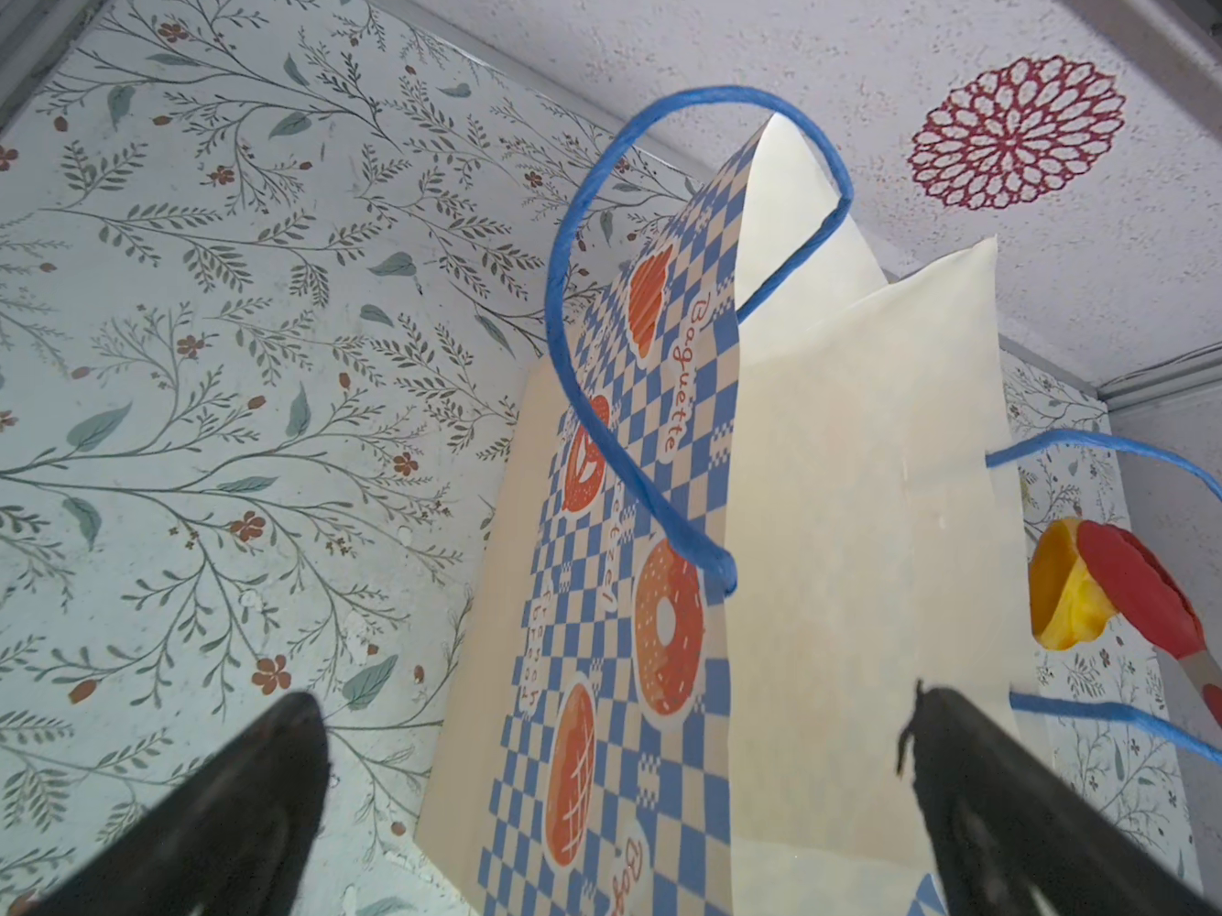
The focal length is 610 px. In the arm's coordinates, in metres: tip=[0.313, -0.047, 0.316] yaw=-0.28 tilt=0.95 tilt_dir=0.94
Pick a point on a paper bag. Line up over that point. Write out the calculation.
Paper bag: pixel (627, 801)
Spot straight below the gripper: (386, 678)
Error right in the image ~ 0.042 m
Error up in the image ~ -0.025 m
Image right, in the arm's axes = (cos(yaw), sin(yaw)) = (cos(-0.28), sin(-0.28)) = (0.961, -0.276)
Image up, in the arm's axes = (-sin(yaw), cos(yaw)) = (0.276, 0.961)
Move = error right * image right + error up * image up = 0.042 * (0.961, -0.276) + (-0.025) * (0.276, 0.961) = (0.033, -0.036) m
Goal = tip + move = (0.313, -0.047) + (0.033, -0.036) = (0.346, -0.083) m
Length of the move = sqrt(0.033**2 + (-0.036)**2) = 0.049 m
Lined up before the move (within 0.02 m)? 0.049 >= 0.02, so no
